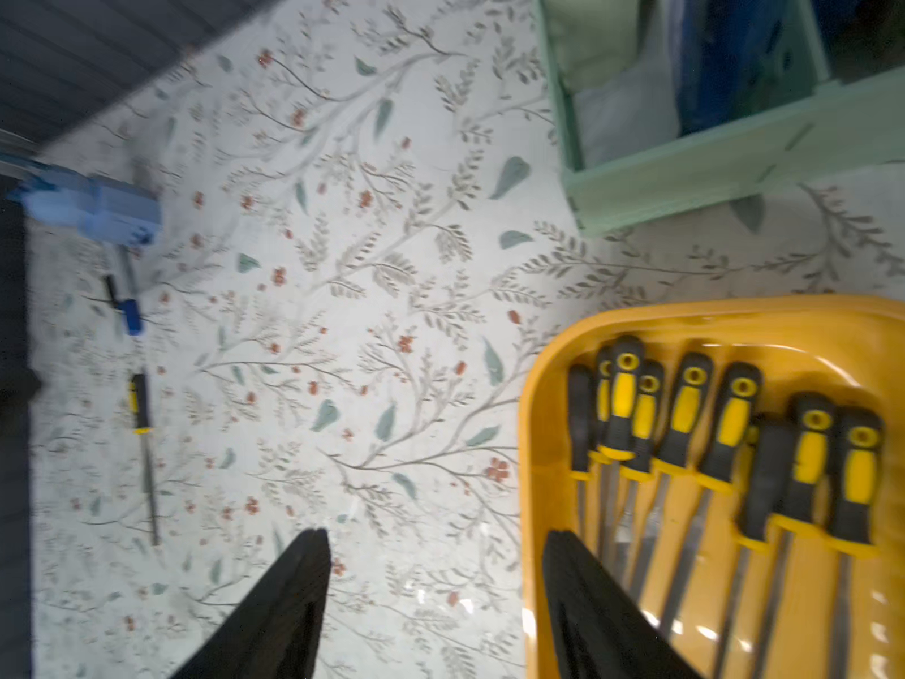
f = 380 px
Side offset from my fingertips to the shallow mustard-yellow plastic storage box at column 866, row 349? Something like 0.19 m right.
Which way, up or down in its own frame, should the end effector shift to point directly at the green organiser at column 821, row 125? It's up.
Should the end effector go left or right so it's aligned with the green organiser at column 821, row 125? Hmm, right.
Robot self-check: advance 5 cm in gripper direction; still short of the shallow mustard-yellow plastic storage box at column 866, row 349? Yes
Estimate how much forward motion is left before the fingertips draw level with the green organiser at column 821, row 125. I'd say 0.10 m.
